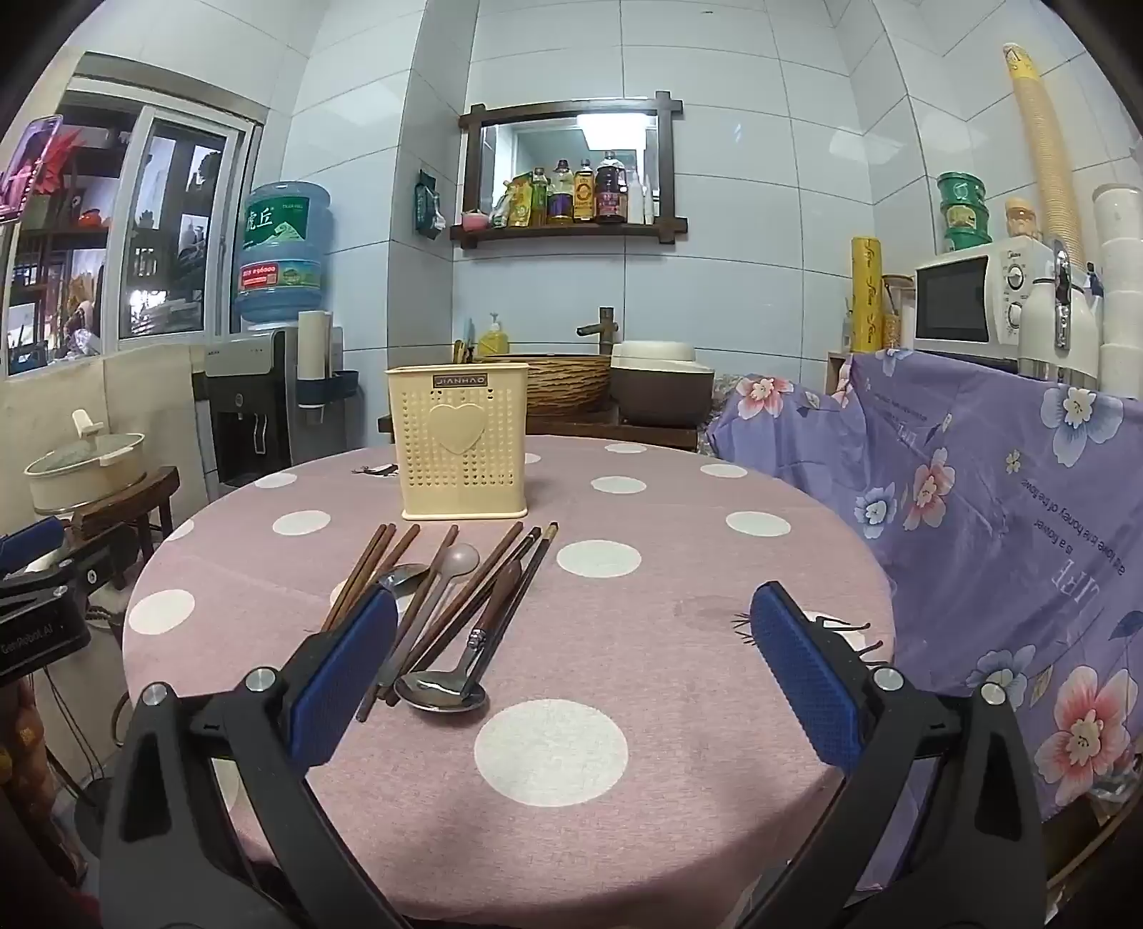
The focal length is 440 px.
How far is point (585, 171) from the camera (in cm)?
117.1
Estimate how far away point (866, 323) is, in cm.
101.2
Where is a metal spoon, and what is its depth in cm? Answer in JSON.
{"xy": [462, 559], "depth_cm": 33.5}
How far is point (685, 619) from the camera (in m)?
0.280
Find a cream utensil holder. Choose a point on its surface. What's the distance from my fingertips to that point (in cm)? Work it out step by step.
Where the fingertips would meet: pixel (576, 582), depth ≈ 12.9 cm
Cream utensil holder: pixel (458, 417), depth ≈ 41.6 cm
Forward = object depth - fingertip depth = 41.6 - 12.9 = 28.7 cm
Right of the fingertips ≈ -11.2 cm
Down from the fingertips ≈ -7.9 cm
Total distance = √(forward² + right² + down²) = √(28.7² + (-11.2)² + (-7.9)²) = 31.8 cm
